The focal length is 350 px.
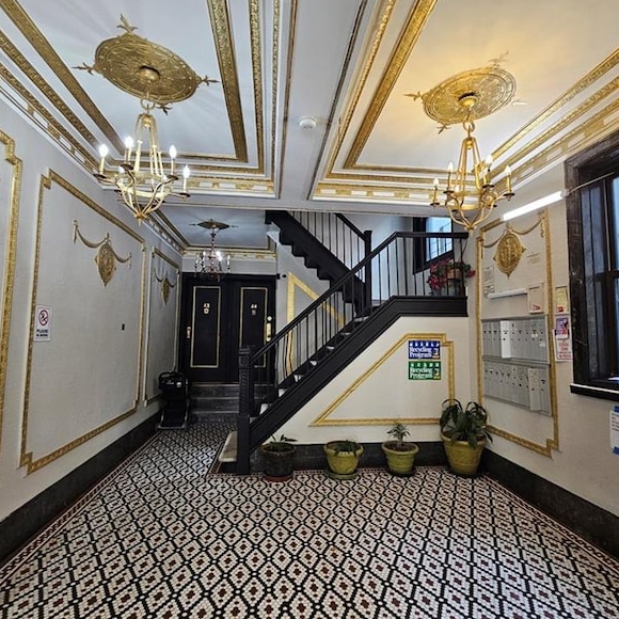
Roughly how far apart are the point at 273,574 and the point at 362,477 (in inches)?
68.6

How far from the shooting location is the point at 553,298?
9.83 feet

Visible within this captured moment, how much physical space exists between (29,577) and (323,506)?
207 centimetres

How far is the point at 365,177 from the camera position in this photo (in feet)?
12.6

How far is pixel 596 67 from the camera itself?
2233 millimetres

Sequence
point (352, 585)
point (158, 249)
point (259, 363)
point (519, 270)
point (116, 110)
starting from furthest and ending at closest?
point (259, 363)
point (158, 249)
point (519, 270)
point (116, 110)
point (352, 585)

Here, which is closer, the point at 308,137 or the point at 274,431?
the point at 308,137

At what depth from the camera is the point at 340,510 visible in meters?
3.07

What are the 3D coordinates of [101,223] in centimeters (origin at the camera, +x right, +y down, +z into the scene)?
(-214, -89, 363)

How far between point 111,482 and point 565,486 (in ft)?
13.6

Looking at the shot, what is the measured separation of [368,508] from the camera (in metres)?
3.12

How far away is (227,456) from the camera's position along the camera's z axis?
159 inches

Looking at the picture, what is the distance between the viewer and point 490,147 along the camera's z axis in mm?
3258

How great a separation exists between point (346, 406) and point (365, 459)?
0.64m

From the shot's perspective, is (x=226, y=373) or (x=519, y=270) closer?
(x=519, y=270)

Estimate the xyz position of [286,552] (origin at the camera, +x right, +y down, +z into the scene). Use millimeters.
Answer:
(-158, 1664, 2467)

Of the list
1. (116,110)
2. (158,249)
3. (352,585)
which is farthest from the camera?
(158,249)

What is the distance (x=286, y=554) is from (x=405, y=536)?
0.90 meters

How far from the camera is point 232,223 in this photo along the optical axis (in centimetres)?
565

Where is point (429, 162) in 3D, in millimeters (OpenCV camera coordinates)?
(1220, -1496, 3566)

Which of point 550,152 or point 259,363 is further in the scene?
point 259,363

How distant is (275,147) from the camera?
3.00 m

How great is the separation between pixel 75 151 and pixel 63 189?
1.22 ft
